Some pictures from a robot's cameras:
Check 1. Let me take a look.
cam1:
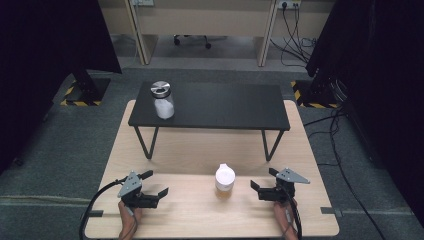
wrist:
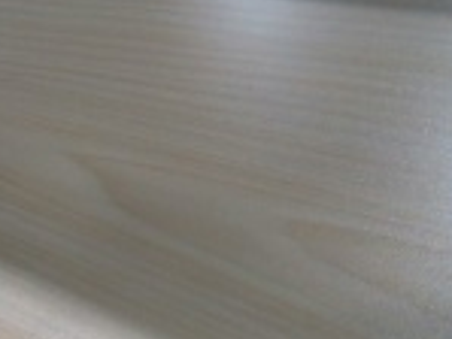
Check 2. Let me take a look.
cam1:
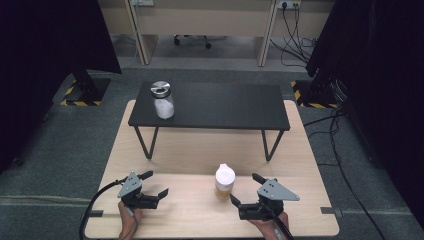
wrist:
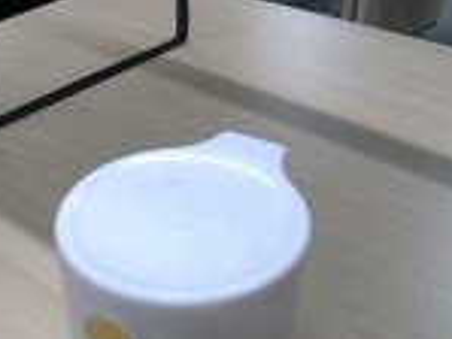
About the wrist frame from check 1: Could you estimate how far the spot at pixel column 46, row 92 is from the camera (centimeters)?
30.3cm
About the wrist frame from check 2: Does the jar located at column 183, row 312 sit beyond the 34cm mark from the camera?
no
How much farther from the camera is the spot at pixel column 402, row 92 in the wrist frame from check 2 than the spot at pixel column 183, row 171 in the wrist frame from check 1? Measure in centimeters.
29.7cm
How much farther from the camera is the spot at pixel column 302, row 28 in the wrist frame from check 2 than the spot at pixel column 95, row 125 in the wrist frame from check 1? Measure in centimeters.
37.3cm
